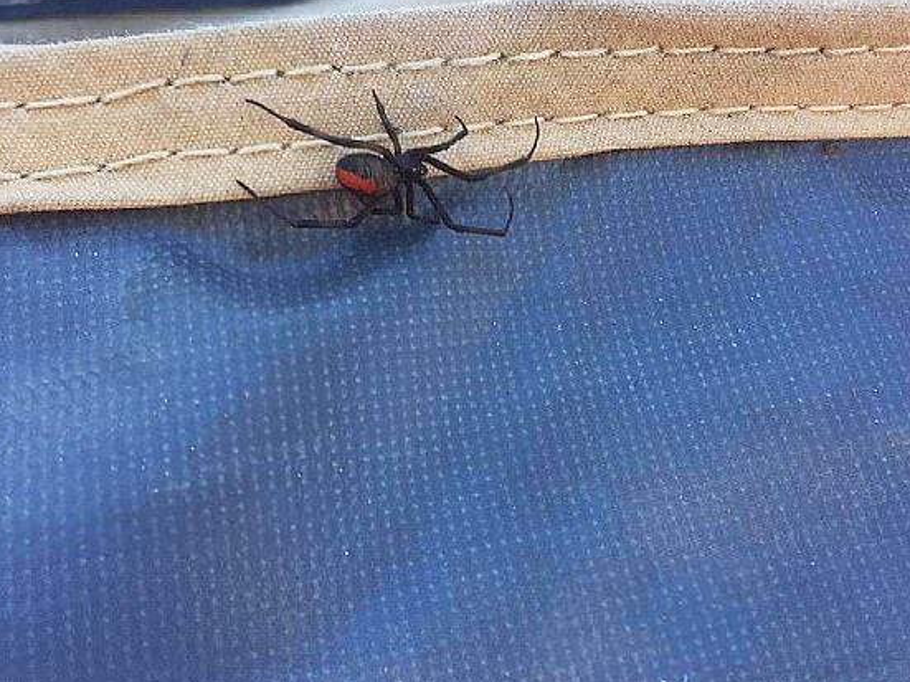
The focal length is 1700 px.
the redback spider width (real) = 1.4 centimetres
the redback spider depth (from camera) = 18.7 centimetres
